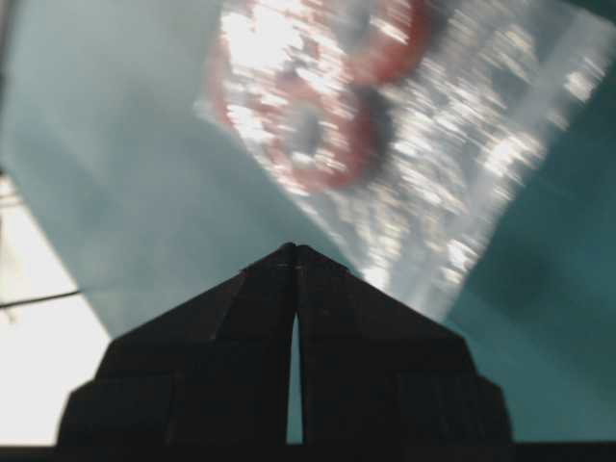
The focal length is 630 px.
Operator: How far into the scene is point <470, 63>, counting from the camera?
A) 19.3 inches
B) 10.4 inches
Robot: B
Operator: Please report how much more distance separates the camera from point <282, 176> than from point <549, 308>.
A) 7.6 inches
B) 13.7 inches
C) 2.3 inches
D) 4.2 inches
Robot: D
Operator: Which has the larger distance to the camera, point <587, 337> or point <379, 51>?
A) point <587, 337>
B) point <379, 51>
Robot: B
Operator: What distance separates point <500, 286> from the camera?
A) 10.5 inches
B) 40.8 inches
C) 5.3 inches
D) 20.7 inches
Robot: A
